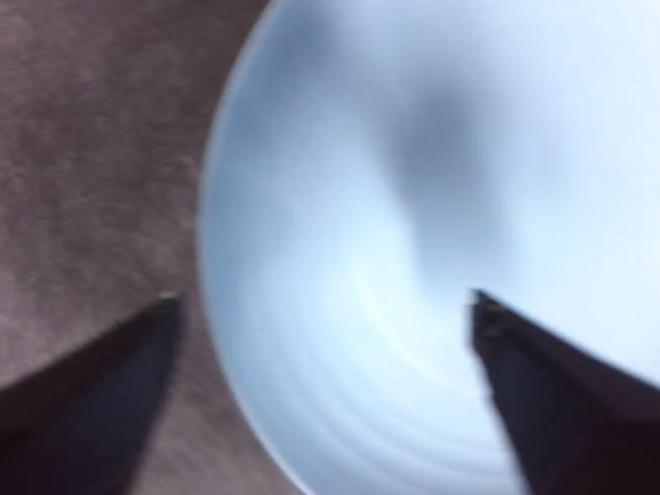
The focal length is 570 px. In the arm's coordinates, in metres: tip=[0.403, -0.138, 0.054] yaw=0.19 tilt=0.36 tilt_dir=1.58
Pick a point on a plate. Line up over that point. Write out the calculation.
Plate: pixel (471, 95)
Spot straight below the gripper: (317, 282)
Gap right in the picture ≈ 0.048 m
Gap up in the picture ≈ 0.058 m
Picture right, in the arm's axes = (cos(yaw), sin(yaw)) = (cos(0.19), sin(0.19)) = (0.982, 0.189)
Picture up, in the arm's axes = (-sin(yaw), cos(yaw)) = (-0.189, 0.982)
Move = gap right * picture right + gap up * picture up = 0.048 * (0.982, 0.189) + 0.058 * (-0.189, 0.982) = (0.036, 0.066) m
New position = tip + move = (0.403, -0.138) + (0.036, 0.066) = (0.439, -0.072) m
Distance to move = sqrt(0.036^2 + 0.066^2) = 0.075 m
Already lined up (within 0.02 m)? 0.075 >= 0.02, so no
